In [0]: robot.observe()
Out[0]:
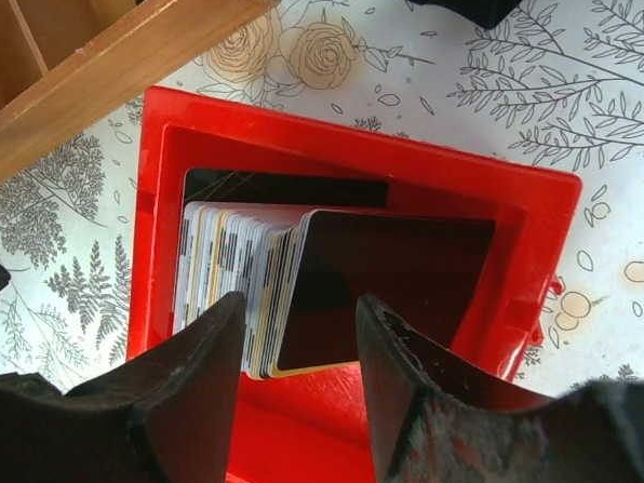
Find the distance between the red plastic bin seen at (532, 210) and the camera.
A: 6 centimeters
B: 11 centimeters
B

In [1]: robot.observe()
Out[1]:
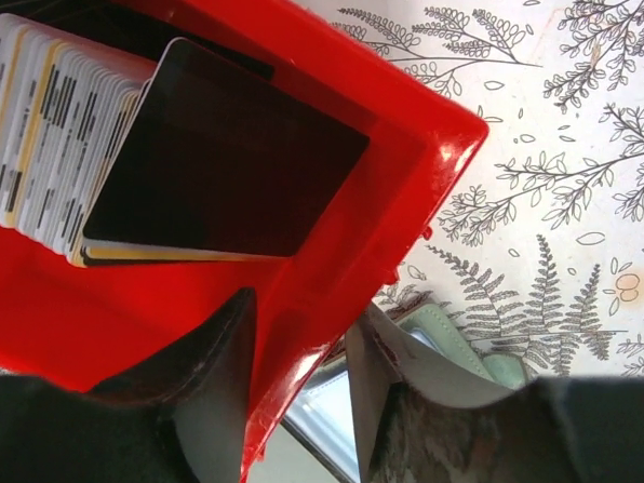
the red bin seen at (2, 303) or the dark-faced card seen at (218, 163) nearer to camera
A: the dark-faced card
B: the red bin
A

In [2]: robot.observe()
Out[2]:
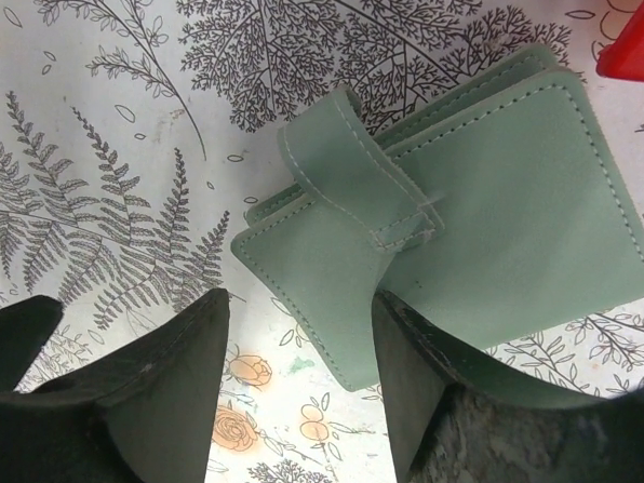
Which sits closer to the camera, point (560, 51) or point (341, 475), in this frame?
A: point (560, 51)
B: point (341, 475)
A

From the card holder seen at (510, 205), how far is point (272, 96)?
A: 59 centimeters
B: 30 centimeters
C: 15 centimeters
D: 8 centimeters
D

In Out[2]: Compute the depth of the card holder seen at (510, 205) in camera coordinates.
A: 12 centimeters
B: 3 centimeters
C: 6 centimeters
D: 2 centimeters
A

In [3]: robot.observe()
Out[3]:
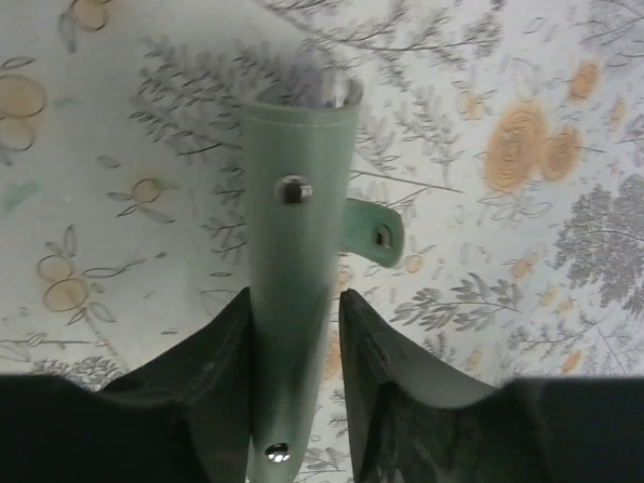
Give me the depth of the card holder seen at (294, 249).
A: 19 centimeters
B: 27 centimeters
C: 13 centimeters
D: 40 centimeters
C

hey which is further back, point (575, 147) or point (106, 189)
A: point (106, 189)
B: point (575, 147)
B

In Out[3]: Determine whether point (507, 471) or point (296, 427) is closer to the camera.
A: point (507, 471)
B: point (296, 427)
A

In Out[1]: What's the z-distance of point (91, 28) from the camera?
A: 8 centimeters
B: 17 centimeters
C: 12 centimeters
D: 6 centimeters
C

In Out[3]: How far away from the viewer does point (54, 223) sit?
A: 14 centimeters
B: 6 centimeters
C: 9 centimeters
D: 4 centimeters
A

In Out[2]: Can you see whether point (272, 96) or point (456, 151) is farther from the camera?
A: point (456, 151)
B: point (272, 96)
B

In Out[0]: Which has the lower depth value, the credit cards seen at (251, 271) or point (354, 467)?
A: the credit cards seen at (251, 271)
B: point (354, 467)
A

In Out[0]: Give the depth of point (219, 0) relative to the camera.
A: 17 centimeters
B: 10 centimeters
A

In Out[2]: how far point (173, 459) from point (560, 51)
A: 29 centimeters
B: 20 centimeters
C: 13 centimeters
C

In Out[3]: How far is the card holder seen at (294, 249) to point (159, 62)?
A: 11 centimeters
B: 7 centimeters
B

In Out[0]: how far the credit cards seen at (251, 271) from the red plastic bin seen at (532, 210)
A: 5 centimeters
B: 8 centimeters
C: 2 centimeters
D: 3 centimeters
B

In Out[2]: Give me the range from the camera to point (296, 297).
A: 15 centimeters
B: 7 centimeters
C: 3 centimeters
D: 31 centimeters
A

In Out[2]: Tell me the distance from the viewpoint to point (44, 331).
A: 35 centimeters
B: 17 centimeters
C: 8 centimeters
B

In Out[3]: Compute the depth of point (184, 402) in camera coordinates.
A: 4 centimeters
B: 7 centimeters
B

